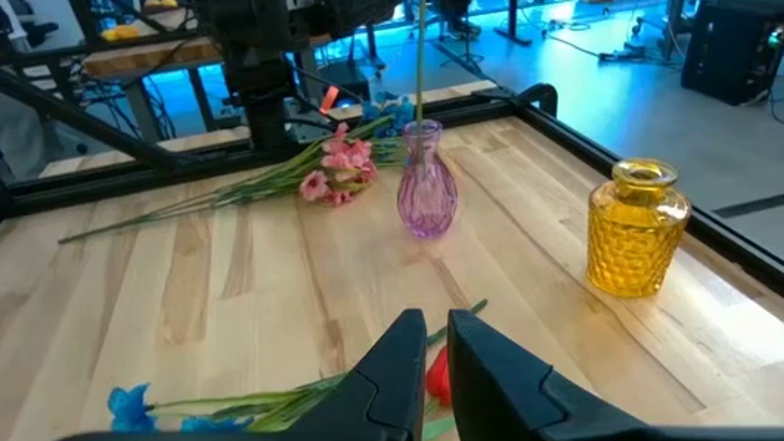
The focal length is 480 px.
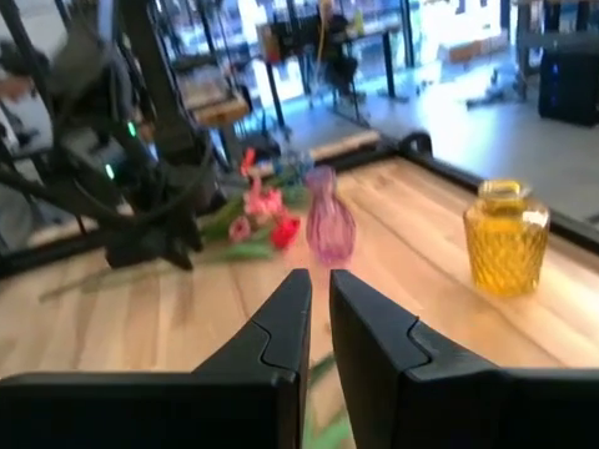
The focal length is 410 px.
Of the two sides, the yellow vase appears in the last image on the right.
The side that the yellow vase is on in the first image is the right.
